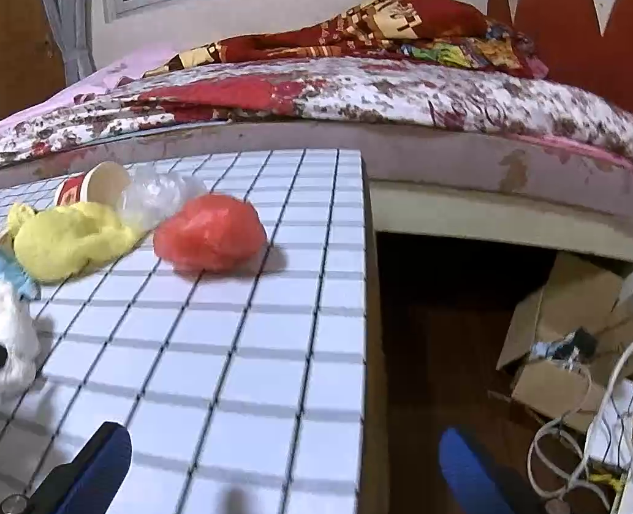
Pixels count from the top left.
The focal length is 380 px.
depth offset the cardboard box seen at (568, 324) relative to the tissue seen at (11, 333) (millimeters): 568
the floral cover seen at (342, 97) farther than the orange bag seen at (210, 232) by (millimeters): 310
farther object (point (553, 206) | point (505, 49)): point (505, 49)
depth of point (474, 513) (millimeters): 75
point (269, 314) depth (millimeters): 237
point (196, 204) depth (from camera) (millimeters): 257
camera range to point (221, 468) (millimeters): 147
